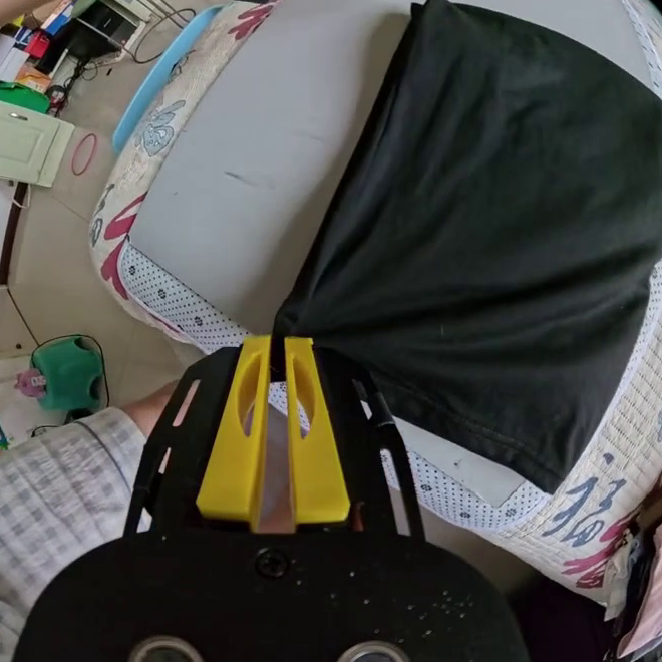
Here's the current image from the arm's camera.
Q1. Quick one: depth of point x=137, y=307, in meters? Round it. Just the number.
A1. 0.38

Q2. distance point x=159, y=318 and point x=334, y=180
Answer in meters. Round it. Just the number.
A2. 0.31

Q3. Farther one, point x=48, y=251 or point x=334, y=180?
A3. point x=48, y=251

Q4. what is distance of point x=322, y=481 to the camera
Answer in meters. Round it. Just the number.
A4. 0.06

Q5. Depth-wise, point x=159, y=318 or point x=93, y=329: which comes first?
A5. point x=159, y=318

